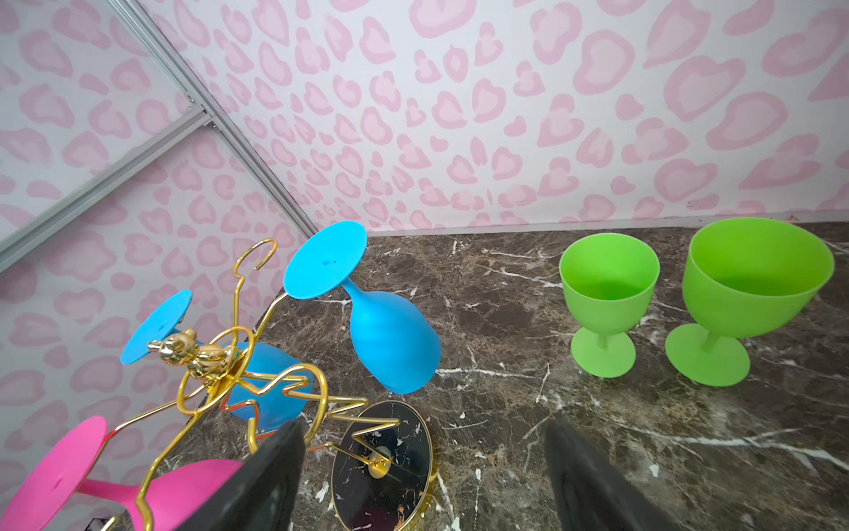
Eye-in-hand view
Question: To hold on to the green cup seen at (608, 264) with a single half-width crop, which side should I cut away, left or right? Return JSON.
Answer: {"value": "left"}

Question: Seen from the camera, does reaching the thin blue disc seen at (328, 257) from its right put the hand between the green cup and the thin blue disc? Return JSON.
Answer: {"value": "yes"}

